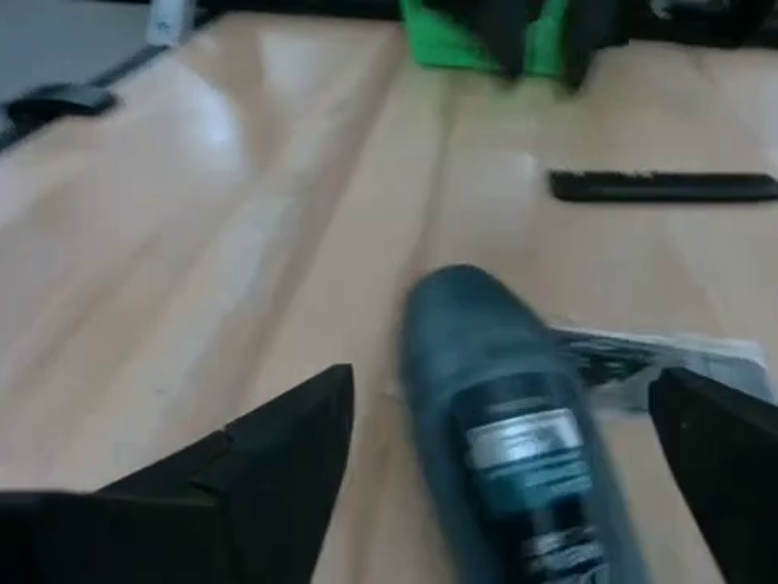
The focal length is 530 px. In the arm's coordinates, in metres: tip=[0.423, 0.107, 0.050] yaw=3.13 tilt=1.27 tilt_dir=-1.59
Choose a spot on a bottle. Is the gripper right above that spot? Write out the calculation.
Bottle: pixel (504, 422)
Where the gripper would land: (500, 406)
Error right in the picture ≈ 0.001 m
Error up in the picture ≈ -0.003 m
Picture right, in the arm's axes = (cos(yaw), sin(yaw)) = (cos(3.13), sin(3.13)) = (-1.000, 0.012)
Picture up, in the arm's axes = (-sin(yaw), cos(yaw)) = (-0.012, -1.000)
Move = error right · picture right + error up · picture up = 0.001 · (-1.000, 0.012) + (-0.003) · (-0.012, -1.000) = (-0.001, 0.003) m
New position = tip + move = (0.423, 0.107) + (-0.001, 0.003) = (0.422, 0.110) m
Length of the move = √((-0.001)² + 0.003²) = 0.003 m
Lined up (within 0.02 m)? 0.003 < 0.02, so yes
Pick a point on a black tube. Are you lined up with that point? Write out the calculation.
Black tube: pixel (666, 187)
Where the gripper would land: (500, 406)
Error right in the picture ≈ 0.100 m
Error up in the picture ≈ 0.174 m
Picture right, in the arm's axes = (cos(yaw), sin(yaw)) = (cos(3.13), sin(3.13)) = (-1.000, 0.012)
Picture up, in the arm's axes = (-sin(yaw), cos(yaw)) = (-0.012, -1.000)
Move = error right · picture right + error up · picture up = 0.100 · (-1.000, 0.012) + 0.174 · (-0.012, -1.000) = (-0.102, -0.173) m
New position = tip + move = (0.423, 0.107) + (-0.102, -0.173) = (0.321, -0.066) m
Length of the move = √((-0.102)² + (-0.173)²) = 0.201 m
Lined up (within 0.02 m)? 0.201 ≥ 0.02, so no
